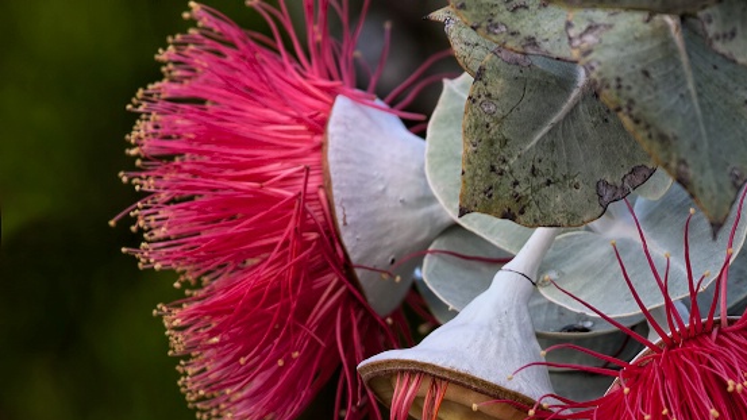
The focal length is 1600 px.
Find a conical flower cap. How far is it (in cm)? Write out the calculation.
Location: (481, 350)
Edge pixels: (389, 404), (557, 231)
Apparent span = √((557 − 389)² + (404 − 231)²) = 241 px
Real span ≈ 3.7 cm
Depth = focal length × real span / apparent span = 1600 × 3.7 / 241 = 24.6 cm
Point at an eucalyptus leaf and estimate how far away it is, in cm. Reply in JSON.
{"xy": [684, 100], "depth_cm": 20.7}
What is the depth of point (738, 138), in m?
0.208
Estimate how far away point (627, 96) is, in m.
0.204
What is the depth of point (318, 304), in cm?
29.2
